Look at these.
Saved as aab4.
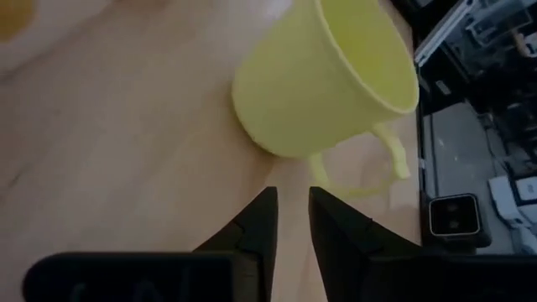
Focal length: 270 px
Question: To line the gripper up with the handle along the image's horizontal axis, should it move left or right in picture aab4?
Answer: right

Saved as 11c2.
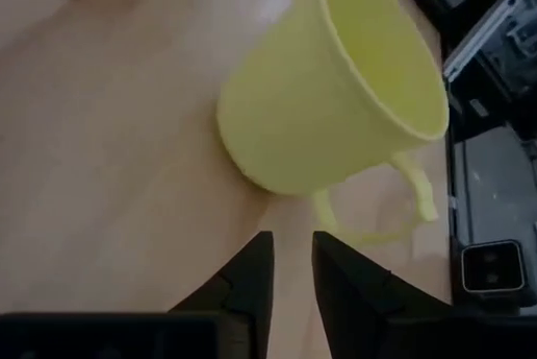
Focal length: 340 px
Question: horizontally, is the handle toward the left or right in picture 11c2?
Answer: right

